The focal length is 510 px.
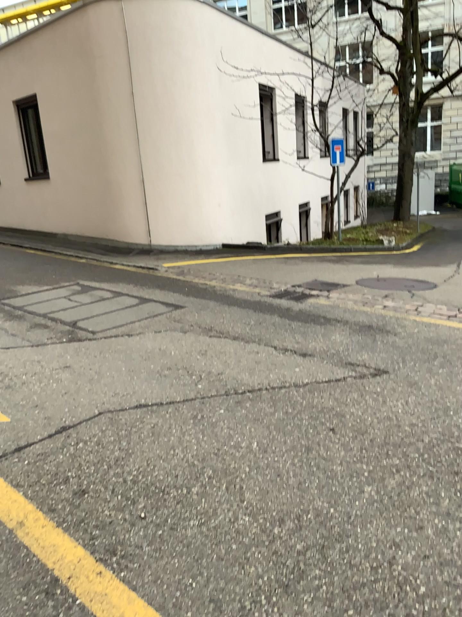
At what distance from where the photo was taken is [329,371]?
12.4ft

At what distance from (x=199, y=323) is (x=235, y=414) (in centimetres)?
185

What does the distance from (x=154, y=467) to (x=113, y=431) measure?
49 cm

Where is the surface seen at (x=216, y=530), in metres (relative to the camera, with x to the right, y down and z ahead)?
(-0.06, 0.96, 2.17)

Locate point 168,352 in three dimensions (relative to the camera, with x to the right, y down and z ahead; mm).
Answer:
(-507, 413, 4238)

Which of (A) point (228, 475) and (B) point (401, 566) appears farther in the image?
(A) point (228, 475)

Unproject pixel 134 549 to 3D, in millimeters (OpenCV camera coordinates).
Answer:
(-386, 1003, 2084)

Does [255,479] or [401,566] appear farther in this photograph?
[255,479]

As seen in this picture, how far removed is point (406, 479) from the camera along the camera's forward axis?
2.47 meters

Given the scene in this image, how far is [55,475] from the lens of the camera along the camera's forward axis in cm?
262

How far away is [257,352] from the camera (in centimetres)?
419

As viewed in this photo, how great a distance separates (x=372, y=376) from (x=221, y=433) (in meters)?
1.31

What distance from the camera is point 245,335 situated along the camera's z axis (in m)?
4.58

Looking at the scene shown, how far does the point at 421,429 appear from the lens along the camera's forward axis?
2930 mm

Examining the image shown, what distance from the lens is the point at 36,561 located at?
2027 millimetres

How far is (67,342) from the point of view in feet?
15.0

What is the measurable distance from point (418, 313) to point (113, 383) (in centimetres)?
300

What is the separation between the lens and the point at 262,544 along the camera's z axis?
208 centimetres

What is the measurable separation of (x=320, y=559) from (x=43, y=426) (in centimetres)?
188

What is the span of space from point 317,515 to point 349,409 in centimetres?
106
